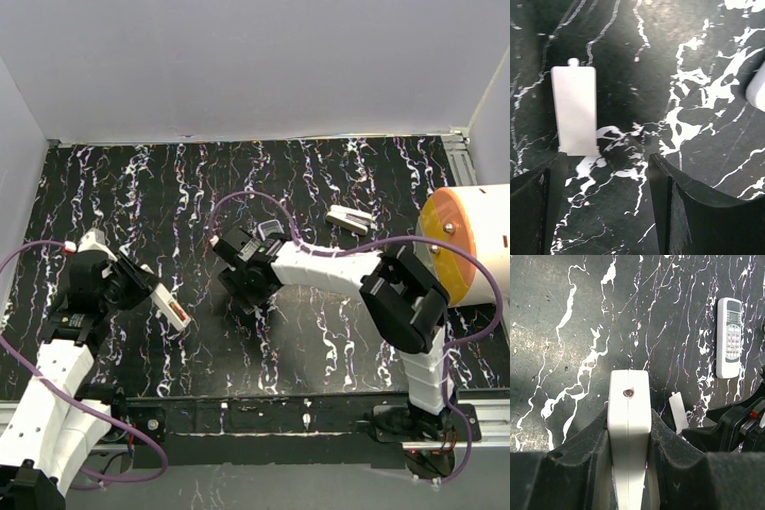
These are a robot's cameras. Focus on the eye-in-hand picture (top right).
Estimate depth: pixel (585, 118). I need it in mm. 144 millimeters
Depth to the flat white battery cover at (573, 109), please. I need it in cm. 14 centimeters
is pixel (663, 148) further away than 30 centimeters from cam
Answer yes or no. No
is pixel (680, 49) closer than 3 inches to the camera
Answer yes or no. No
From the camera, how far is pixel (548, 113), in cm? 14 centimeters
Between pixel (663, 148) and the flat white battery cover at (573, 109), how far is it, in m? 0.07 meters
